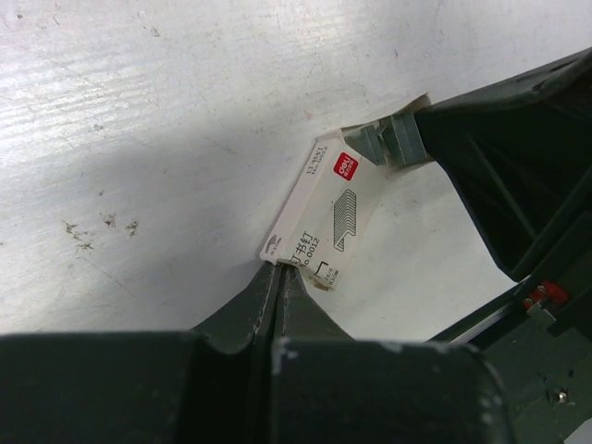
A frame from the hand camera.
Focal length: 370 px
lens-to-surface at column 70, row 61 distance (millimetres): 111
lens-to-surface at column 478, row 136 distance (millimetres): 123
lens-to-surface at column 389, row 178 distance (millimetres): 168
lens-to-surface at column 232, row 130 distance (millimetres): 135
